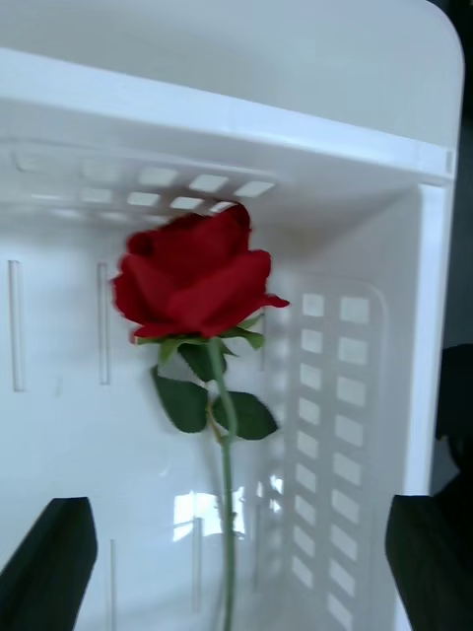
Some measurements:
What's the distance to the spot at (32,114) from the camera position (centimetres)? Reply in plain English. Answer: The camera depth at the spot at (32,114) is 11.3 cm.
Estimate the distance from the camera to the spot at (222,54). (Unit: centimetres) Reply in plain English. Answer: Measured from the camera, the spot at (222,54) is 24.6 cm away.
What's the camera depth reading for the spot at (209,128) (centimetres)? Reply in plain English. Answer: The spot at (209,128) sits 12.8 cm from the camera.
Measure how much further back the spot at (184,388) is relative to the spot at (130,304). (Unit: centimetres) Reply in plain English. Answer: Along the optical axis, the spot at (184,388) is offset behind the spot at (130,304) by 6.4 cm.
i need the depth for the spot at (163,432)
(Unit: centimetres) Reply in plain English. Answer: The camera depth at the spot at (163,432) is 25.1 cm.
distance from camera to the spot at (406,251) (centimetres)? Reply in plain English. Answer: The estimated depth of the spot at (406,251) from the camera is 19.7 cm.
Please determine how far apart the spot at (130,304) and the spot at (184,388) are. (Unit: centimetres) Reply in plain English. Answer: The straight-line distance between the spot at (130,304) and the spot at (184,388) is 8.4 cm.
